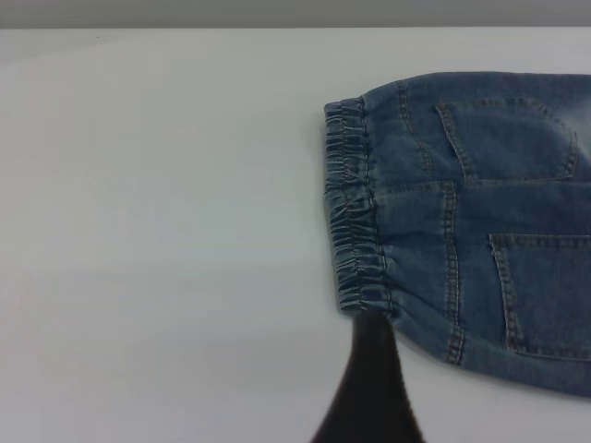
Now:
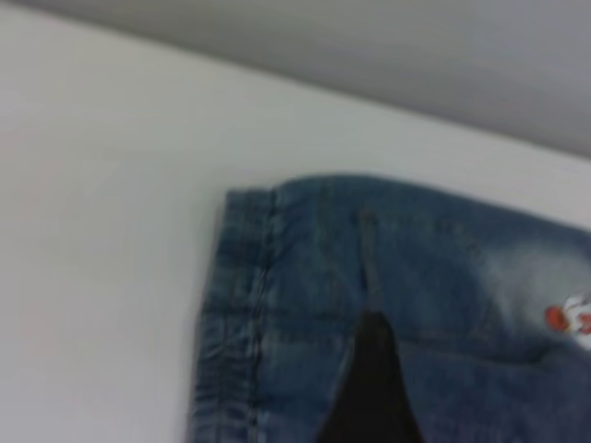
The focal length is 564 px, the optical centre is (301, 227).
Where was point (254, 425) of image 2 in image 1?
[382, 255]
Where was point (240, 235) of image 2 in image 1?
[342, 135]
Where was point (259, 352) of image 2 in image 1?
[375, 206]
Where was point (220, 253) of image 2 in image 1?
[329, 150]
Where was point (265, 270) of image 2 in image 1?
[367, 156]
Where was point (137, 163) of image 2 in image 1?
[254, 110]
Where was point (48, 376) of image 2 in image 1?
[228, 249]
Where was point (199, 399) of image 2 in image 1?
[337, 244]
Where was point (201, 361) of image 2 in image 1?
[333, 220]
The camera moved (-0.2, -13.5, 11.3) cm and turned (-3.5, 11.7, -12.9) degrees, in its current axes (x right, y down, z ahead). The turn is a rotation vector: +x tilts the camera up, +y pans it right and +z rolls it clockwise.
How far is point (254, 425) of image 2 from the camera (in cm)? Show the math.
Match in image 1: (382, 255)
Lens distortion: small
With the camera's turn undone = (382, 255) rotated by (3.5, -11.7, 12.9) degrees = (263, 225)
Shift in y = 225 - 425 = -200 px
Pixels from centre = 225 - 227 = -2 px
Depth = (focal length * move down - pixels from centre * move ahead) / shift = (564 * (-13.5) - (-2) * 11.3) / (-200) = (-7614 - (-22.6)) / (-200) = -7591.4 / (-200) = 38.0 cm
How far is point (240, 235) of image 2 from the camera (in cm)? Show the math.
Match in image 1: (342, 135)
Lens distortion: small
With the camera's turn undone = (342, 135) rotated by (3.5, -11.7, 12.9) degrees = (251, 98)
Shift in y = 98 - 235 = -137 px
Pixels from centre = 98 - 227 = -129 px
Depth = (focal length * move down - pixels from centre * move ahead) / shift = (564 * (-13.5) - (-129) * 11.3) / (-137) = (-7614 - (-1457.7)) / (-137) = -6156.3 / (-137) = 44.9 cm
